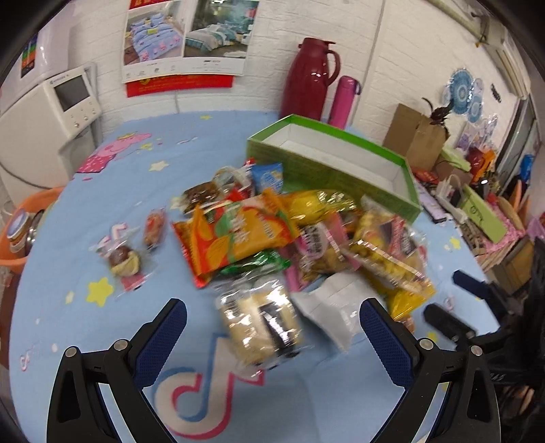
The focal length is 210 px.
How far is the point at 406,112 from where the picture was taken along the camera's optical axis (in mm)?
628

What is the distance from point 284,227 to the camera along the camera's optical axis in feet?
0.642

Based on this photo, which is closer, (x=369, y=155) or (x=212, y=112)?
(x=369, y=155)

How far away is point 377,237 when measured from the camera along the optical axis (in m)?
0.180

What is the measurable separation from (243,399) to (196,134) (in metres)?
0.524

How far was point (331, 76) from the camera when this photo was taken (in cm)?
44.2

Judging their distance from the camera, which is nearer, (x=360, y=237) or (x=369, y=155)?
(x=360, y=237)

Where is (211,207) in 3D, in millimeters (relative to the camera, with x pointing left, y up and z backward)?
(64, 33, -209)

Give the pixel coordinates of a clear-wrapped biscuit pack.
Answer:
(260,323)

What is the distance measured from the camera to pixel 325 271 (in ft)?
0.712

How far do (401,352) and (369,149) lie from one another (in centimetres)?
44.8

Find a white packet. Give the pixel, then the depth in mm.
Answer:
(336,308), 168 mm

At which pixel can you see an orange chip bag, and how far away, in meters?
(235,235), 0.190 meters

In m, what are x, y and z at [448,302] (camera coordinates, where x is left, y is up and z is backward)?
(-0.268, -0.096, -0.228)

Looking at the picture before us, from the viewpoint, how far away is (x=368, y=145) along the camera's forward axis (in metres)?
0.396

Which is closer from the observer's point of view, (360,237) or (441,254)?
(360,237)

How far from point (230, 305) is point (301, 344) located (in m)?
0.072

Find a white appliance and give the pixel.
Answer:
[44,123]

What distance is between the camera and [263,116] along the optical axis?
600 mm

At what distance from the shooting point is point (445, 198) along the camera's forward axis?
24.21 inches

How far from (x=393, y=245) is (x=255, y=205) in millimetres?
139

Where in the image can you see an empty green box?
[343, 170]
